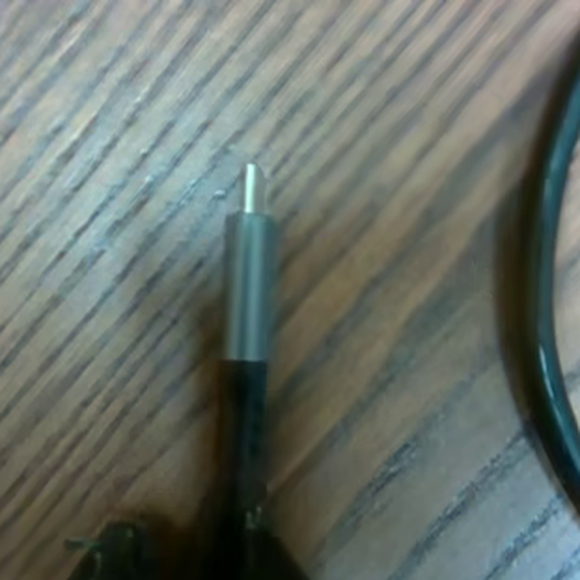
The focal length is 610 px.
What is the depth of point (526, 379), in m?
0.092
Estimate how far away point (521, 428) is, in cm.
9.2
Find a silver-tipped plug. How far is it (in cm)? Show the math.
Pixel: (250, 243)
Endpoints: (249, 361), (252, 165)
Span in pixels = √((252 − 249)² + (361 − 165)²) = 196 px
Real span ≈ 3.0 cm
Depth = focal length × real span ÷ span in pixels = 610 × 3.0 ÷ 196 = 9.3 cm
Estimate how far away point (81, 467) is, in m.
0.100
